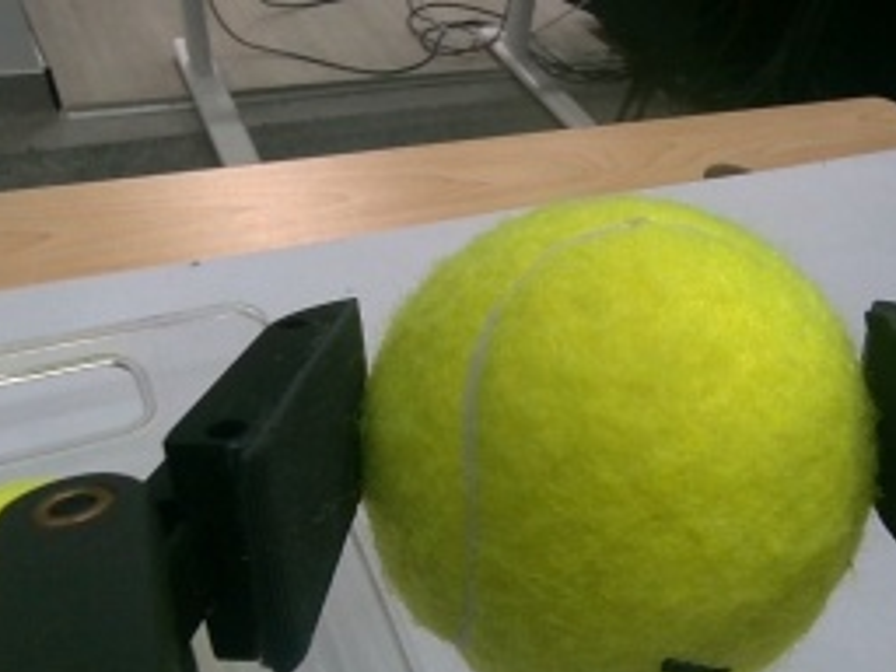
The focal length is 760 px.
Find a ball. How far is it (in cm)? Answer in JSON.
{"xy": [617, 460], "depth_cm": 8.0}
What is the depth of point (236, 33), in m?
1.831
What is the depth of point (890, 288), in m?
0.428
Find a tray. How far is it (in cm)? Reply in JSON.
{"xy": [36, 372], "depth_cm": 27.5}
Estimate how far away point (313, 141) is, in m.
1.621
